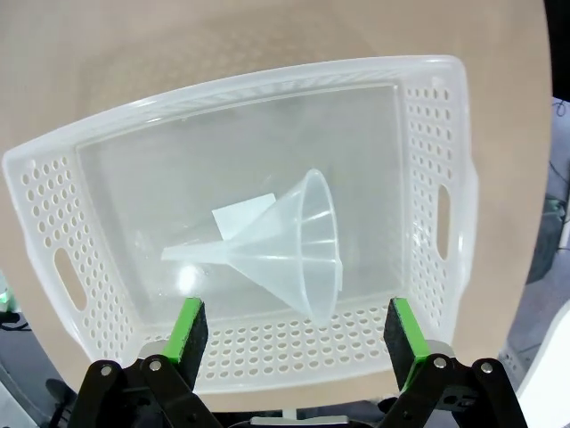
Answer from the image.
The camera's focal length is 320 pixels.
**Compare point x=368, y=129 with point x=500, y=268: which one is closer to the camera? Answer in a sentence.**
Between point x=500, y=268 and point x=368, y=129, the nearer to the camera turns out to be point x=368, y=129.

**Compare point x=75, y=185 with point x=428, y=75: which one is closer to the camera? Answer in a sentence.**
Between point x=428, y=75 and point x=75, y=185, the nearer to the camera turns out to be point x=428, y=75.

**Compare point x=354, y=281 with point x=473, y=57: which one is closer to the camera? Answer in a sentence.**
Between point x=473, y=57 and point x=354, y=281, the nearer to the camera turns out to be point x=473, y=57.

**What's the 3D distance the white paper slip seen at x=240, y=217 to point x=75, y=185? Answer in a sentence.**
Point x=75, y=185 lies at a distance from the white paper slip seen at x=240, y=217 of about 141 mm.

